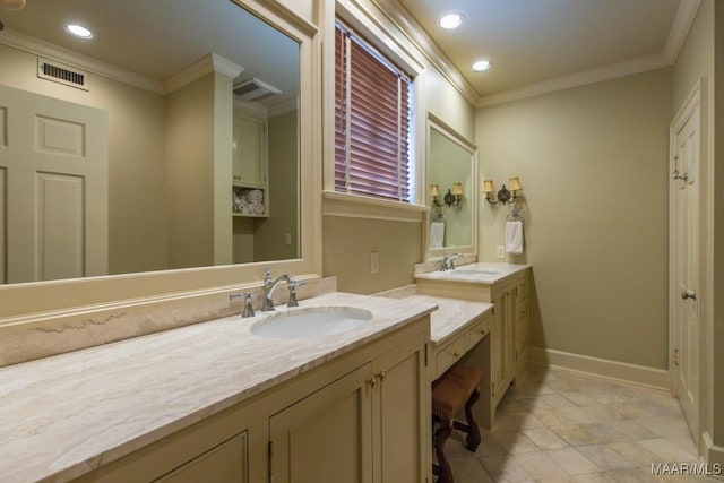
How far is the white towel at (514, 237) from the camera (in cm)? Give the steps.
Edge pixels: (513, 220), (514, 254)
True size ≈ 32.5 cm
Apparent size = √((514 - 513)² + (254 - 220)²) = 34 px
Focal length ≈ 340 px
Distance = focal length · true size / apparent size = 340 · 32.5 / 34 = 325.0 cm
